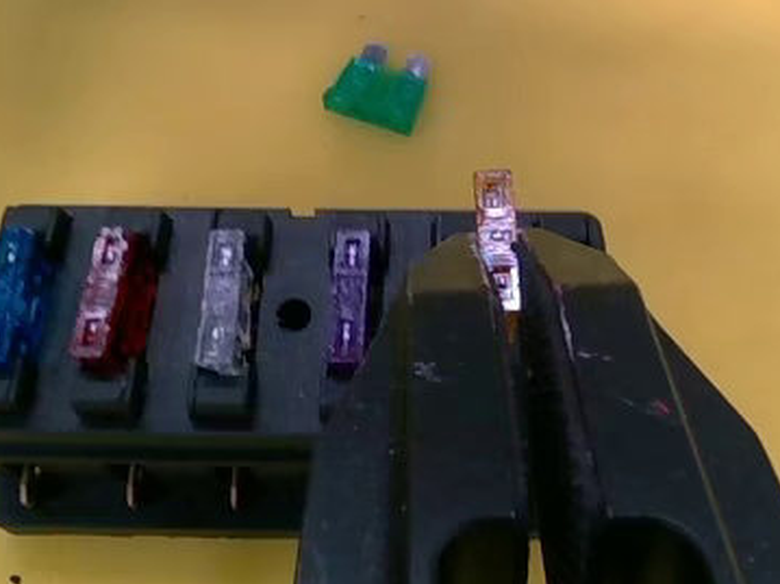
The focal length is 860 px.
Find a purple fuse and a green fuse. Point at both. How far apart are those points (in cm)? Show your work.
Purple fuse: pixel (353, 242), depth ≈ 12.3 cm
Green fuse: pixel (372, 92), depth ≈ 16.7 cm
Gap in the image plane ≈ 2.6 cm
Depth gap = 16.7 − 12.3 = 4.4 cm
Total distance = √(gap in the image plane² + depth gap²) = √(2.6² + 4.4²) = 5.1 cm
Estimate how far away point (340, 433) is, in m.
0.066
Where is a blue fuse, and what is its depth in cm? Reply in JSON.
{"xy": [5, 335], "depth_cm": 11.4}
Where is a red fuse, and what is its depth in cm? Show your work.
Location: (122, 276)
Edge pixels: (99, 377), (135, 234)
Apparent span = √((135 − 99)² + (377 − 234)²) = 147 px
Physical span ≈ 2.0 cm
Distance from the camera = focal length × physical span / apparent span = 860 × 2.0 / 147 = 11.7 cm
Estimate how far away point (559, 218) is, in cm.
14.1
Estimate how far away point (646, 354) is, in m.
0.071
